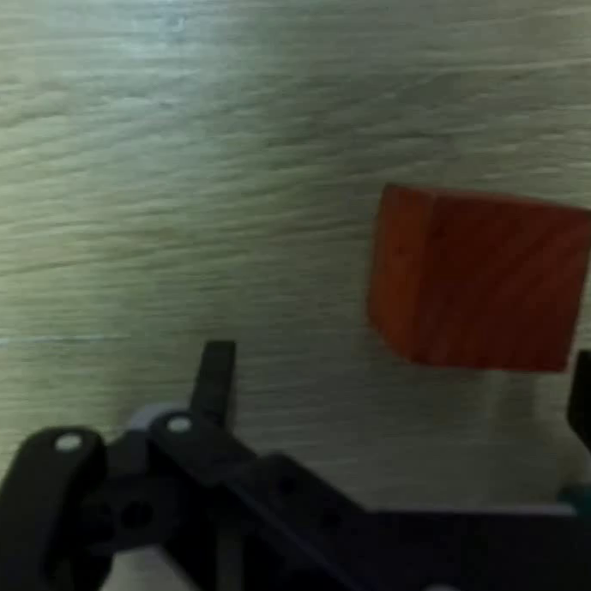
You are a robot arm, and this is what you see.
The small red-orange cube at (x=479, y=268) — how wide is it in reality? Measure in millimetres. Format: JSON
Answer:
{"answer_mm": 51}
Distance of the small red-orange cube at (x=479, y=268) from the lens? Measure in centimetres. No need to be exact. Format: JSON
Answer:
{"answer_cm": 14}
